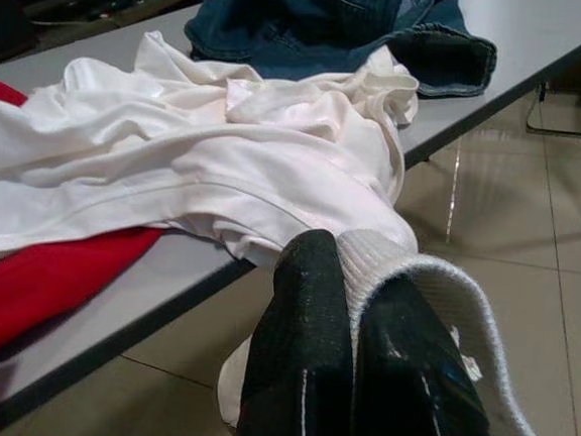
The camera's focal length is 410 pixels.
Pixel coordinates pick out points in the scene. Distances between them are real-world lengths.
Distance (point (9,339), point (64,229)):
7.6 centimeters
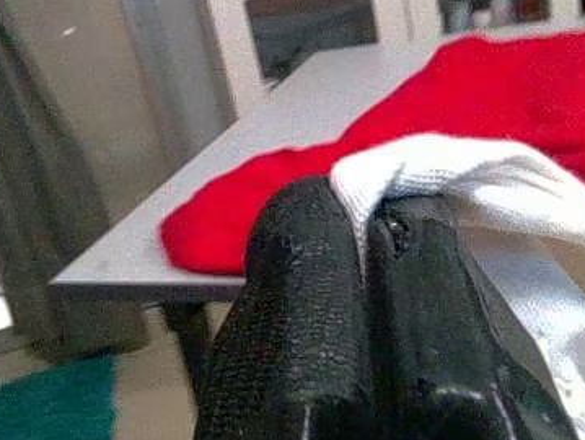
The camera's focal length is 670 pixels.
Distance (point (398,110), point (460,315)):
63.3 centimeters
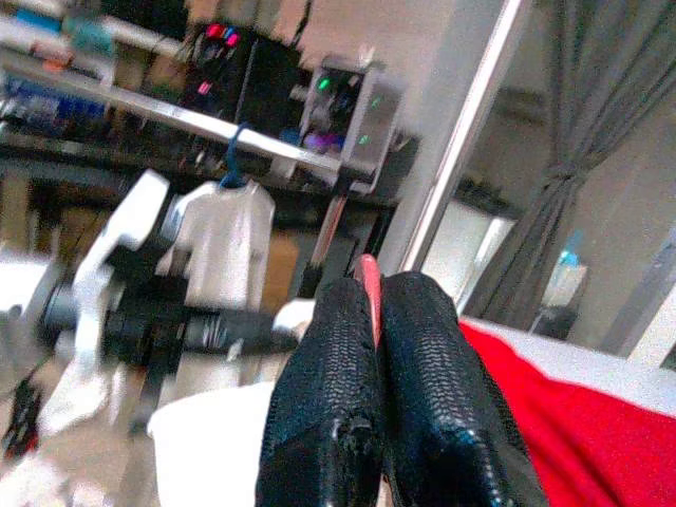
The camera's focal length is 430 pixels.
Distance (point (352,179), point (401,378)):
66.3 centimeters
